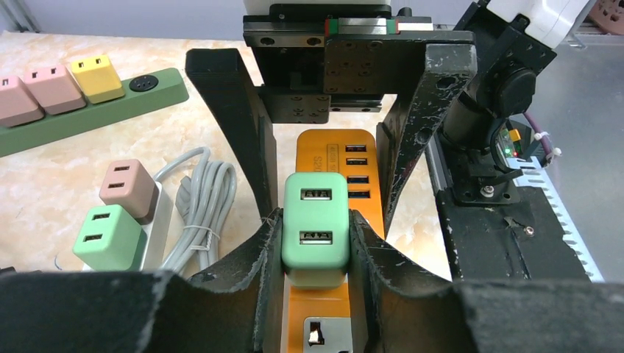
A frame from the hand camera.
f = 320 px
Q: Suppose the orange socket strip and the mint-green plug traded spots. Would the orange socket strip then be farther from the camera than the mint-green plug?
A: no
Q: Which of the orange socket strip or the mint-green plug survives longer if the picture is cropped upward from its bottom?
A: the orange socket strip
